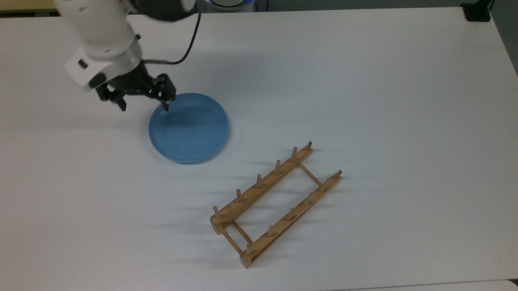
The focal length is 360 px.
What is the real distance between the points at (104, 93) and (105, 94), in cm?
0.3
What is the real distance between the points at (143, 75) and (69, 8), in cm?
19.5
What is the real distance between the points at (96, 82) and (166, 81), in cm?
14.3
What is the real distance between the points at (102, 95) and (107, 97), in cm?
1.5
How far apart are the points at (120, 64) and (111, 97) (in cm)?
17.1
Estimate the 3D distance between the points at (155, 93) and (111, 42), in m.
0.185
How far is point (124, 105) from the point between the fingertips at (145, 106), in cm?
4.4
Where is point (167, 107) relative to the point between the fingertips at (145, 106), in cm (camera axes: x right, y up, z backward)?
5.2, -0.2, 1.1
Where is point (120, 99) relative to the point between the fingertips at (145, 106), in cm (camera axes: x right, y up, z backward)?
-3.2, 0.9, 6.1
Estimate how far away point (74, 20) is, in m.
0.508
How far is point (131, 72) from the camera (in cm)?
64.6
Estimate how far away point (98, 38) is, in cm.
54.0
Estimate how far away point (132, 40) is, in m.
0.601
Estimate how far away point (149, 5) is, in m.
0.557
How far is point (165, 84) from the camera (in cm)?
70.8
